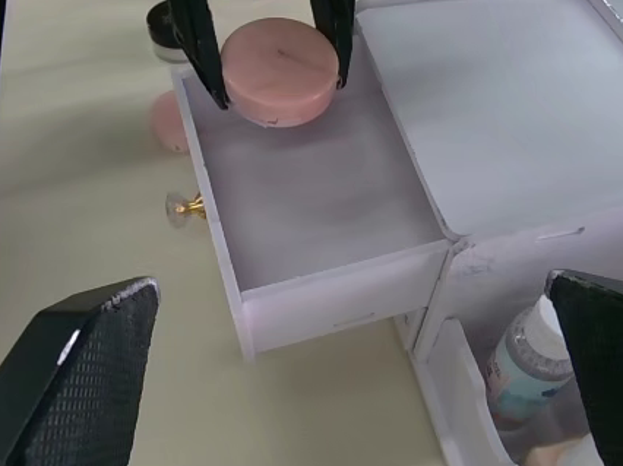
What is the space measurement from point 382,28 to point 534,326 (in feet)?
0.555

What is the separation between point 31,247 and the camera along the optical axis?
0.356m

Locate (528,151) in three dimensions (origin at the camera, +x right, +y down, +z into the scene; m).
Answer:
(0.094, -0.036, 0.252)

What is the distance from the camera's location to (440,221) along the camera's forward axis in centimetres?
23.1

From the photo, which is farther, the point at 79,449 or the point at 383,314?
the point at 383,314

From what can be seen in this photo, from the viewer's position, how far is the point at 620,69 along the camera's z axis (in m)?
0.286

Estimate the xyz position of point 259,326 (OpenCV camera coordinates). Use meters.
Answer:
(-0.021, 0.038, 0.231)

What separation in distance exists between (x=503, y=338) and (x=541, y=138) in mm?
90

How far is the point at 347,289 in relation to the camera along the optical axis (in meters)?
0.230

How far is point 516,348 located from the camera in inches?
9.40

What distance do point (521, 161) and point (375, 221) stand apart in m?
0.072

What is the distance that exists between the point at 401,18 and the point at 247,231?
141 millimetres

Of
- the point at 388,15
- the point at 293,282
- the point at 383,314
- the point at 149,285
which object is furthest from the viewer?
the point at 388,15

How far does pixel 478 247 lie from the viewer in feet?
0.737

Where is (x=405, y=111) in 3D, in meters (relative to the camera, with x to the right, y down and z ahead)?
(0.043, -0.056, 0.266)

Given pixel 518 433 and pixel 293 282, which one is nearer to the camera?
pixel 293 282

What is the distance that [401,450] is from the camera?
0.958 feet

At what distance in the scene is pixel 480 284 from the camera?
24.7 cm

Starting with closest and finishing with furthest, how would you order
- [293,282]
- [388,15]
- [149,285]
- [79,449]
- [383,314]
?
[79,449], [149,285], [293,282], [383,314], [388,15]

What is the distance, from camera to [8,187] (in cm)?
38.2

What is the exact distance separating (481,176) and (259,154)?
116 millimetres

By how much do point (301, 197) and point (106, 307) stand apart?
21.4 cm
